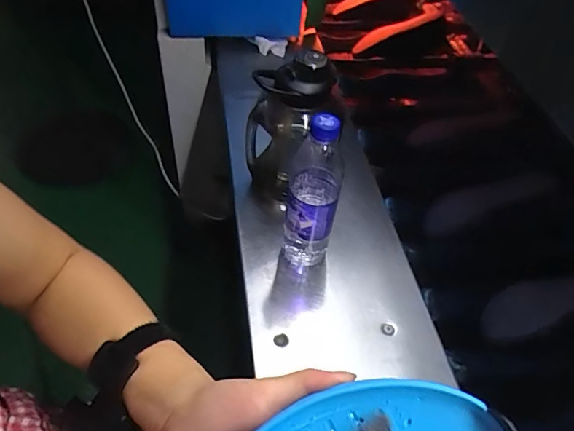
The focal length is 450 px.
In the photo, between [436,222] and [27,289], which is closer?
[27,289]

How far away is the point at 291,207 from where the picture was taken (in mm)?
562

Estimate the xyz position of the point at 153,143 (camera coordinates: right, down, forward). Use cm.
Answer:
(-42.5, -23.0, 144.0)

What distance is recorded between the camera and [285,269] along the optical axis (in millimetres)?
646

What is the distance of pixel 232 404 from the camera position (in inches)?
10.39

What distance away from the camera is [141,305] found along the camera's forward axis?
362 millimetres

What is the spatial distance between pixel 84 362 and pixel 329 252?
0.393 metres

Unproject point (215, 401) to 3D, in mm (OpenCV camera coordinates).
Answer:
(-43, 111, 270)

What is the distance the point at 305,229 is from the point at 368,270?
0.133m

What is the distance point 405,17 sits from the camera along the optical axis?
3.569ft

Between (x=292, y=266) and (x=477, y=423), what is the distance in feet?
1.398

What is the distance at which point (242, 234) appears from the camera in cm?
66.9

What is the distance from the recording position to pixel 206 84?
112.3 cm

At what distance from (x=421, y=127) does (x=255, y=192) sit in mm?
418

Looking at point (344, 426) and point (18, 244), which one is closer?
point (344, 426)

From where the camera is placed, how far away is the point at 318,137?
49.7cm

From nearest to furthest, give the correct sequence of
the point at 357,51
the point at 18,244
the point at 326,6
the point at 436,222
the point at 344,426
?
the point at 344,426
the point at 18,244
the point at 436,222
the point at 357,51
the point at 326,6

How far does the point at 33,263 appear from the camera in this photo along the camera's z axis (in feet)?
1.107

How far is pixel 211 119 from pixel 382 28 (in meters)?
0.481

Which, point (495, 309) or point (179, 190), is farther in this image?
point (179, 190)

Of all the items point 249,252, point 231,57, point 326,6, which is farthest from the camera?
point 326,6

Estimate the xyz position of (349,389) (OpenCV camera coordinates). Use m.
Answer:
(0.034, 0.095, 0.246)

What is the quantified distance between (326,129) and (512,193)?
39.2 cm
